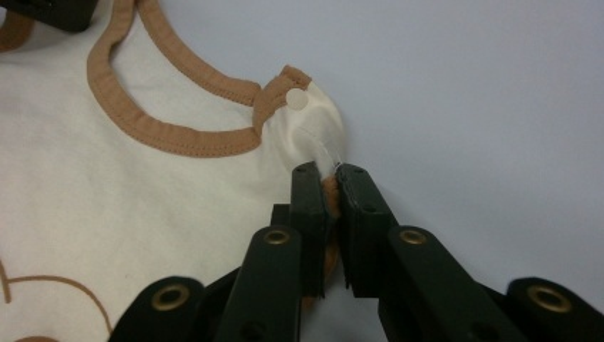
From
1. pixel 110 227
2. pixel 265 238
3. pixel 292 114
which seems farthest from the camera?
pixel 292 114

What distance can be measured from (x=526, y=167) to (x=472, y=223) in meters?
0.034

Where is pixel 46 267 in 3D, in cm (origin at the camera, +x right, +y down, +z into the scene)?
(-8.8, 3.3, 10.6)

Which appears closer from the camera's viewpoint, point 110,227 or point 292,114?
point 110,227

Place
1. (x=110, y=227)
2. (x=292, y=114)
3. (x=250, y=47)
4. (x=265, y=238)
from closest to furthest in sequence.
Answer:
(x=265, y=238) → (x=110, y=227) → (x=292, y=114) → (x=250, y=47)

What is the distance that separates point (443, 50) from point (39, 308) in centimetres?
19.1

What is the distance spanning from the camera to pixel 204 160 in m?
0.108

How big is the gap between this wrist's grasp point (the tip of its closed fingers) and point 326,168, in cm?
1.4

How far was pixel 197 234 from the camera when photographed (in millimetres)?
93

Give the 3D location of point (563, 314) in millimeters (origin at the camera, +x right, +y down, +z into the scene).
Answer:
(45, 25, 53)

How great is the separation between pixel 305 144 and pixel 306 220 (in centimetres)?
3.8

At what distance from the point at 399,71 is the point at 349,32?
3.4 centimetres

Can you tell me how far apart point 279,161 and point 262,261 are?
49 mm

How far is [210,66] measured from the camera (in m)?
0.143

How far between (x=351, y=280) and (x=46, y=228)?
94 millimetres

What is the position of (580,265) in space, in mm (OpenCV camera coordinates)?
(93, 31, 102)

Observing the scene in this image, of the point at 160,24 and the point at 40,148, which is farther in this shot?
the point at 160,24

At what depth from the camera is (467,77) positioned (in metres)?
0.139

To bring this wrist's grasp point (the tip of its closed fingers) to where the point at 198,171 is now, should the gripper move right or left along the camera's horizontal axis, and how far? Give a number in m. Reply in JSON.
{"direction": "left", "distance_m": 0.044}

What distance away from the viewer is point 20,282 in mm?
104

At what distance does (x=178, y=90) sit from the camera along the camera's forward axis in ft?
0.437

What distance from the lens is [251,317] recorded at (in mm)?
50

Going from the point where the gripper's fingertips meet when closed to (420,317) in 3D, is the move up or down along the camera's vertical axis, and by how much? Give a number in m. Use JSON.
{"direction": "down", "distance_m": 0.018}

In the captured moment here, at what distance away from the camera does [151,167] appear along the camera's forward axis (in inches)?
4.17

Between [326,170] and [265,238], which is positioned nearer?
[265,238]

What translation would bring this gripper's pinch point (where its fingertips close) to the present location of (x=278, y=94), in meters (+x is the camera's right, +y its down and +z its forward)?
(-0.018, -0.039, 0.011)

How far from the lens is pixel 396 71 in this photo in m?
0.142
